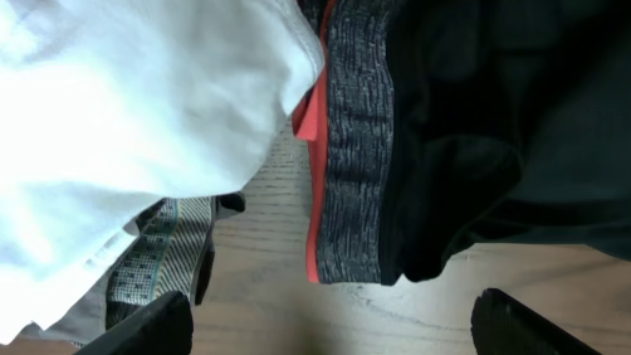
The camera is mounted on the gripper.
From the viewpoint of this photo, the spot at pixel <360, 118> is 20.9 centimetres away.
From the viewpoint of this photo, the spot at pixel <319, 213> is 23.0 centimetres away.
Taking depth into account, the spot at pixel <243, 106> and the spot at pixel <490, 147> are 14.6 centimetres apart.
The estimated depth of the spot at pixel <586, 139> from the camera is 22.8 centimetres.
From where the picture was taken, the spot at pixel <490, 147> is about 22.8 centimetres away.
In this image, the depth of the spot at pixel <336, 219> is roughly 23.0 centimetres.
